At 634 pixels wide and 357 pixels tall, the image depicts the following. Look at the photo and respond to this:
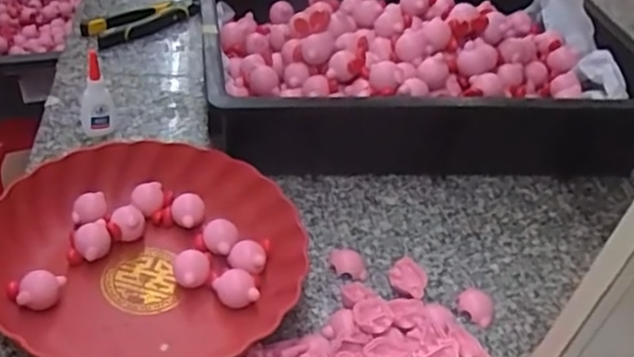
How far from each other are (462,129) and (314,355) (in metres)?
0.270

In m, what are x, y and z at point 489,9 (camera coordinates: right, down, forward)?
(0.176, -0.176, 0.727)

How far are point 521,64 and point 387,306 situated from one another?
0.331 metres

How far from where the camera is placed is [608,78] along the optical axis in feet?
2.190

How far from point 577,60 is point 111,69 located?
0.496 meters

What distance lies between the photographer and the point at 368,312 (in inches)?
18.94

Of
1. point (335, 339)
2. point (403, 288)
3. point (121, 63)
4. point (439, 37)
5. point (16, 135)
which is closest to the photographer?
point (335, 339)

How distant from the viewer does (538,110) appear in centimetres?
61.2

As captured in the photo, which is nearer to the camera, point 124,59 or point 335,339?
point 335,339

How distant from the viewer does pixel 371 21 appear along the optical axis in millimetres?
698

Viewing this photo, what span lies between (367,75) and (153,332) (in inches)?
12.53

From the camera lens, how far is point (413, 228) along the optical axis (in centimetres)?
59.4

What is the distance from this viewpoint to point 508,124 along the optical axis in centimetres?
61.9

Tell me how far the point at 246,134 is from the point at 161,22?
31.2 centimetres

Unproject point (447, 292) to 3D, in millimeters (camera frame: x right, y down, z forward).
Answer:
(102, 92, 538)

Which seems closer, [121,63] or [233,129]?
[233,129]

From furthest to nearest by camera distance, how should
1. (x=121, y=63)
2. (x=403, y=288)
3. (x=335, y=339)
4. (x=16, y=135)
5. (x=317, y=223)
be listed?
(x=16, y=135) > (x=121, y=63) > (x=317, y=223) > (x=403, y=288) > (x=335, y=339)

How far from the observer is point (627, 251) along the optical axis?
14.58 inches

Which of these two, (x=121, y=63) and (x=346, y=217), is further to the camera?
(x=121, y=63)

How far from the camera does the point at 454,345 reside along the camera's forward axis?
46.7 centimetres

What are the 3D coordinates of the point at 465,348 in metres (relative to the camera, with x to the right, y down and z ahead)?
(0.103, 0.120, 0.476)

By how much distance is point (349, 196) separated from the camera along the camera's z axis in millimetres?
610

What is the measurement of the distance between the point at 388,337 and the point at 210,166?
20.8 cm
